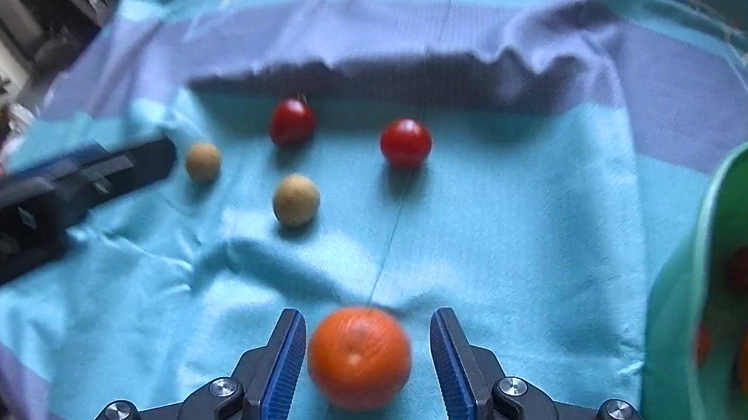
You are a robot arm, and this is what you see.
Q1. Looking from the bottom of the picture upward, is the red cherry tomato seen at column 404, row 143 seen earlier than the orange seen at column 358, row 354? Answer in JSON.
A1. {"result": "no"}

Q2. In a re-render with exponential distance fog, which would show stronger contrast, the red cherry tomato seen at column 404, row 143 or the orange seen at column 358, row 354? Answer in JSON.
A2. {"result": "the orange"}

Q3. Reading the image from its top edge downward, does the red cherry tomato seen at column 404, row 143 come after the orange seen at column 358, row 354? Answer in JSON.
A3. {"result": "no"}

